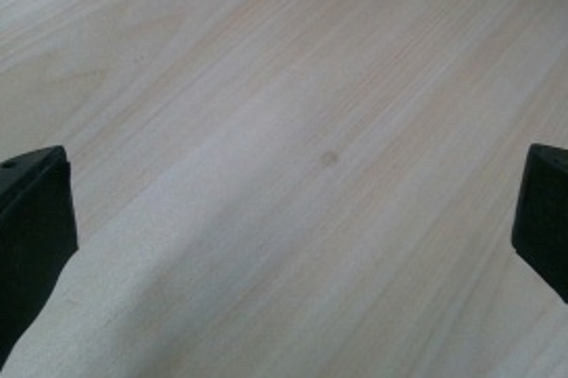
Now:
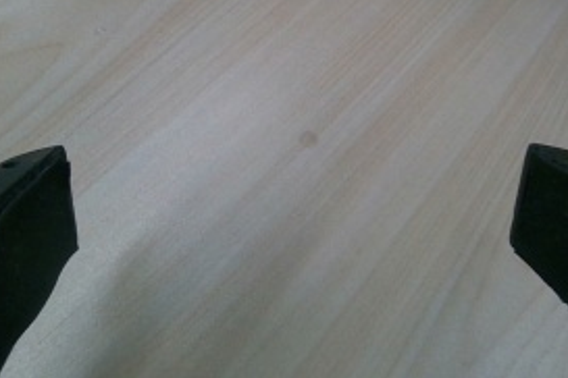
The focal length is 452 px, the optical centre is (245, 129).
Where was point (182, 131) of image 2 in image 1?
[213, 151]
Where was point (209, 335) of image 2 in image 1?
[239, 338]
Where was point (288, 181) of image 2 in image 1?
[311, 197]
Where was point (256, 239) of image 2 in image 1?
[282, 250]
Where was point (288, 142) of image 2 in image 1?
[310, 161]
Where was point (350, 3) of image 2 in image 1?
[368, 31]
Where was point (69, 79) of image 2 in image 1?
[112, 103]
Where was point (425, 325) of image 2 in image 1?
[441, 332]
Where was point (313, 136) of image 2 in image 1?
[334, 155]
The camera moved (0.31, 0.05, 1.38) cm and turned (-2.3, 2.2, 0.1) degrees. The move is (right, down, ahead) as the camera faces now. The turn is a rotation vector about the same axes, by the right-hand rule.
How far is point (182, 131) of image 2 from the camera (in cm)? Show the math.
In image 1: (213, 151)
Lens distortion: small
With the camera's turn undone = (213, 151) rotated by (2.3, -2.2, -0.1) degrees = (196, 133)
Disparity in x = 196 - 182 = 14 px
Pixels from centre = 196 - 245 = -49 px
Depth = (focal length * move right - pixels from centre * move ahead) / disparity = (452 * 0.31 - (-49) * 1.38) / 14 = (140.12 - (-67.62)) / 14 = 207.74 / 14 = 14.8 cm
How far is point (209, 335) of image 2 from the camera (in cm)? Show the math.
In image 1: (239, 338)
Lens distortion: small
With the camera's turn undone = (239, 338) rotated by (2.3, -2.2, -0.1) degrees = (222, 317)
Disparity in y = 317 - 335 = -18 px
Pixels from centre = 317 - 129 = 188 px
Depth = (focal length * move down - pixels from centre * move ahead) / disparity = (452 * 0.05 - 188 * 1.38) / (-18) = (22.6 - 259.44) / (-18) = -236.84 / (-18) = 13.2 cm
